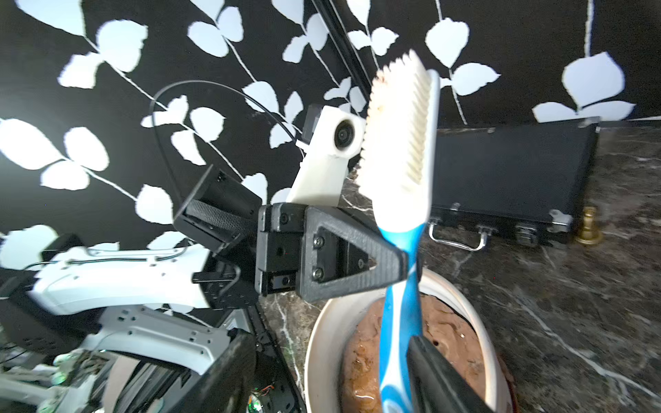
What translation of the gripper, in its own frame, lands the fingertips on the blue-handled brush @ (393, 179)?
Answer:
right 31 millimetres, then up 51 millimetres, then forward 45 millimetres
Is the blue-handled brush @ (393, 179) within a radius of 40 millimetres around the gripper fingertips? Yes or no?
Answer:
no
